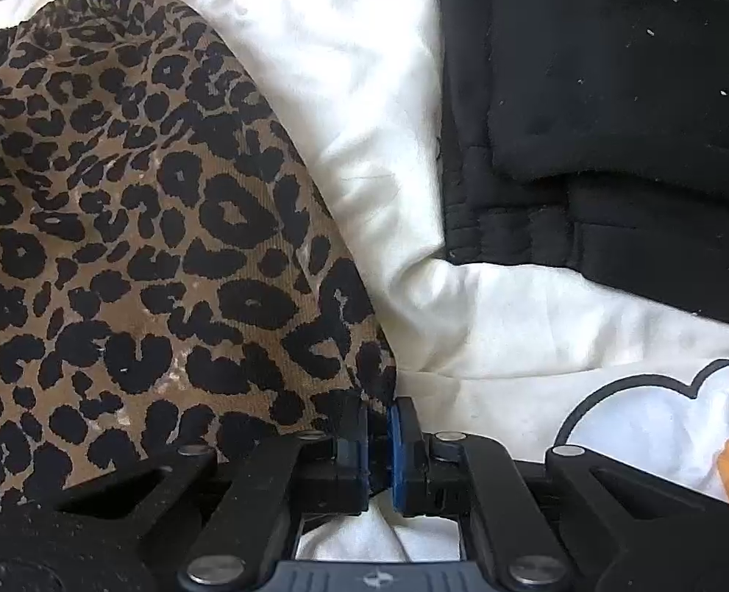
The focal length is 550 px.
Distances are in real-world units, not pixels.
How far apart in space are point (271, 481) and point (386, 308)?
0.122m

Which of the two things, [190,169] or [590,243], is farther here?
[190,169]

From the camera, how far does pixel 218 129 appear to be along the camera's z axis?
229 mm

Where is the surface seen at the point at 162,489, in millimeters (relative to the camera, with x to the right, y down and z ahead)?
(-31, 30, 76)

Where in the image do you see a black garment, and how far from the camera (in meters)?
(682, 93), 0.184 meters

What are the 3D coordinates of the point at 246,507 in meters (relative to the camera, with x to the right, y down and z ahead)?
(-0.017, 0.030, 0.072)

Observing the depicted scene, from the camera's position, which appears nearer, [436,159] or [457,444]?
[457,444]

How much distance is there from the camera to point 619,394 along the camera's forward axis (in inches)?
6.84

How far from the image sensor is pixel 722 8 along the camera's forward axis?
0.658 ft

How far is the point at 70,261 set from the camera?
22.2cm

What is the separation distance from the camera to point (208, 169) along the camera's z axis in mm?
222

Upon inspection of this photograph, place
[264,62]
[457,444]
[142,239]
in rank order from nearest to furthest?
[457,444] < [142,239] < [264,62]

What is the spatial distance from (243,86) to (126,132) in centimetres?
7.2

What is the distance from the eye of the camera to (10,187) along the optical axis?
0.788 ft

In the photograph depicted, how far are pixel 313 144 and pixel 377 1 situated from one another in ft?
0.340

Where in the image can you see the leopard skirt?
(57, 254)

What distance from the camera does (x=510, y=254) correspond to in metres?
0.198

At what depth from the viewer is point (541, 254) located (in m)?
0.195

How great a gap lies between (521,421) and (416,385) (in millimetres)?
38
